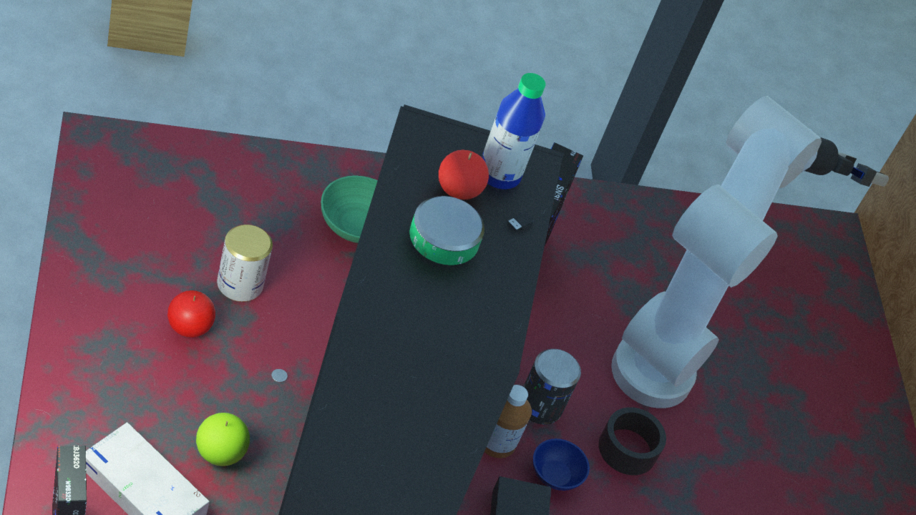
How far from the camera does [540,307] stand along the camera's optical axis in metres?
2.756

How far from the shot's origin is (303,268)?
269.1 centimetres

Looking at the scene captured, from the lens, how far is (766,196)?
8.239 feet

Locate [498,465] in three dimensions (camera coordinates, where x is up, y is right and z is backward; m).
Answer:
(-0.320, 0.062, -2.531)

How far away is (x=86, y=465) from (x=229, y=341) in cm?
32.6

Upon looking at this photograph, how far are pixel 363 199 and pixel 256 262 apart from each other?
317 millimetres

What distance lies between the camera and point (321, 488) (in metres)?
2.105

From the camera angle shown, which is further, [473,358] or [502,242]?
[502,242]

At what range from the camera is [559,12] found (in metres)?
4.311

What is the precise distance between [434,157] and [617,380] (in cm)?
76.6

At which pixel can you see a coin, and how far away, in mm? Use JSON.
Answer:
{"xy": [279, 375], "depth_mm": 2541}

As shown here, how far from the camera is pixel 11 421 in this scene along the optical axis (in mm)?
3148

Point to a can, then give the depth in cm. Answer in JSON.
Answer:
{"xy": [244, 262], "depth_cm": 254.1}

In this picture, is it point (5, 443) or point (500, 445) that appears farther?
point (5, 443)

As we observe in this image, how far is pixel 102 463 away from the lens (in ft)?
7.643

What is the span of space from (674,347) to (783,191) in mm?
1583

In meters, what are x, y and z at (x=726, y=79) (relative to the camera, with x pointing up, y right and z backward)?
(0.466, 0.699, -4.295)

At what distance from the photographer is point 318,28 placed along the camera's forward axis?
405.6cm

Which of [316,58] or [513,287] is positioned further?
[316,58]
